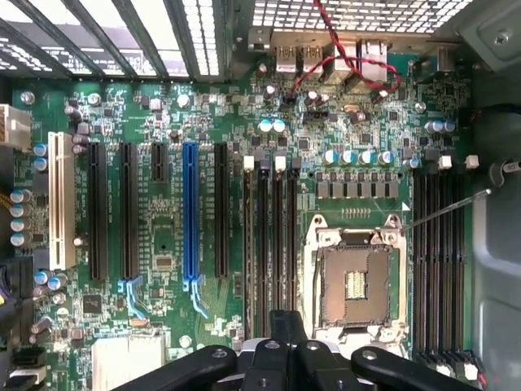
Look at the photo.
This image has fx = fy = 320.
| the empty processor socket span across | 48 millimeters |
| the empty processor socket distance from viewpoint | 229 millimeters |
